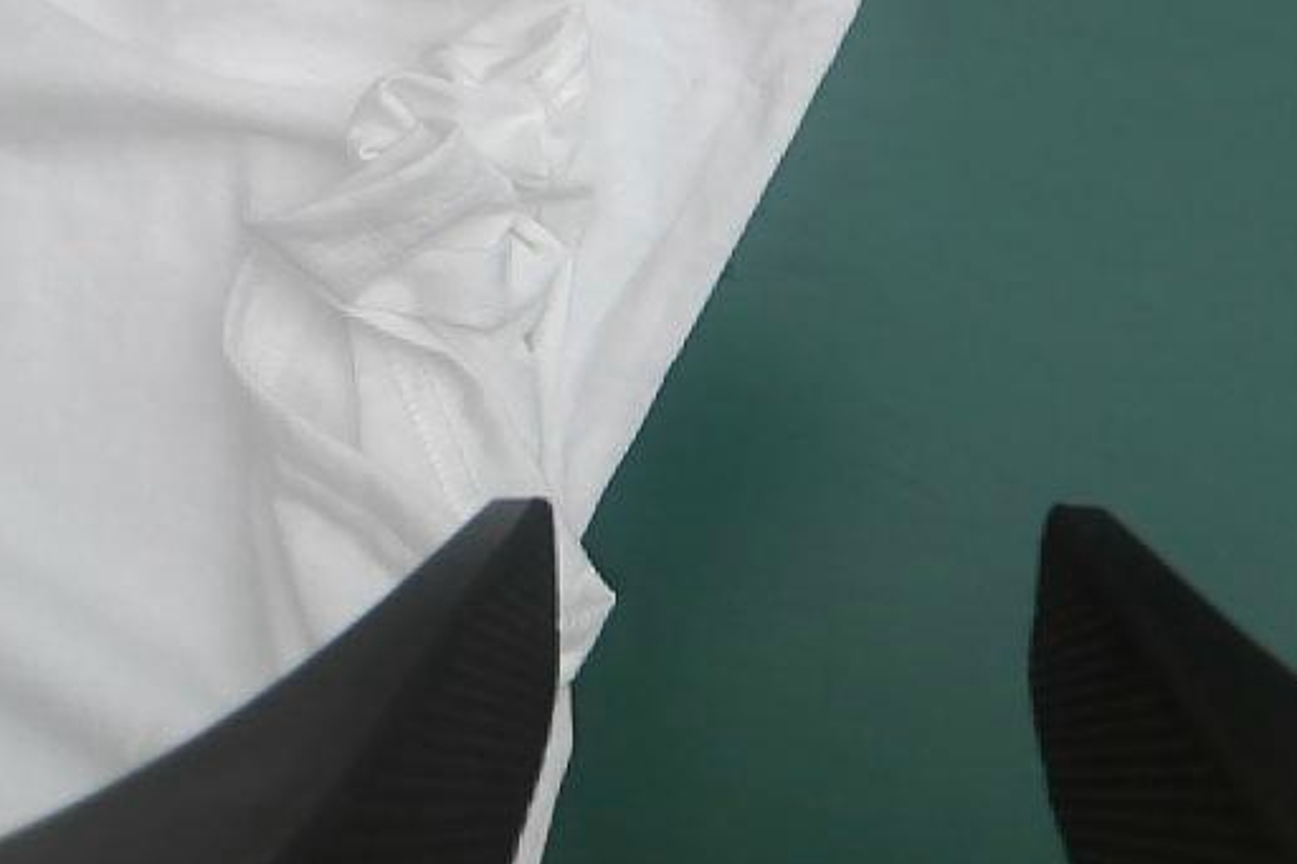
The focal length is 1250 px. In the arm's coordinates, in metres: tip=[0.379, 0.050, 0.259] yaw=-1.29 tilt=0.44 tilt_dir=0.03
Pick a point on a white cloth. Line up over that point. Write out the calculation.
White cloth: at (368, 188)
Where the gripper would land: (700, 443)
Error right in the image: about -0.069 m
Error up in the image: about 0.053 m
Image right, in the arm's axes = (cos(yaw), sin(yaw)) = (cos(-1.29), sin(-1.29)) = (0.277, -0.961)
Image up, in the arm's axes = (-sin(yaw), cos(yaw)) = (0.961, 0.277)
Move = error right * image right + error up * image up = -0.069 * (0.277, -0.961) + 0.053 * (0.961, 0.277) = (0.032, 0.081) m
New position = tip + move = (0.379, 0.050) + (0.032, 0.081) = (0.411, 0.131) m
Length of the move = sqrt(0.032^2 + 0.081^2) = 0.087 m
Lined up before the move (within 0.02 m)? 0.087 >= 0.02, so no
